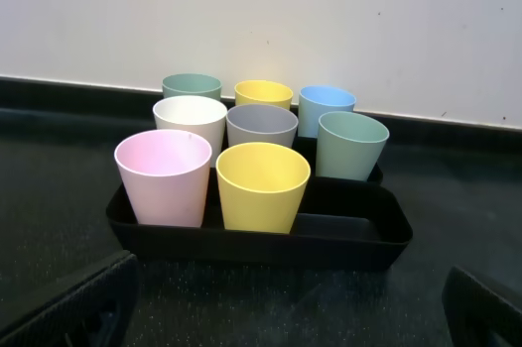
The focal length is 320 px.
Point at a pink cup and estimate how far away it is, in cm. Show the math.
Position in the image: (161, 157)
Opposite edges: (159, 225), (164, 129)
Span in the image = √((164 - 159)² + (225 - 129)²) = 96 px
Actual span ≈ 8.2 cm
Depth = focal length · actual span / span in the image = 320 · 8.2 / 96 = 27.3 cm
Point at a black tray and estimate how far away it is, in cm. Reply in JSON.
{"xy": [351, 241], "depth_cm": 25.4}
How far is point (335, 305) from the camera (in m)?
0.256
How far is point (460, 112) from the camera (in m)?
0.494
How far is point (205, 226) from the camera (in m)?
0.310
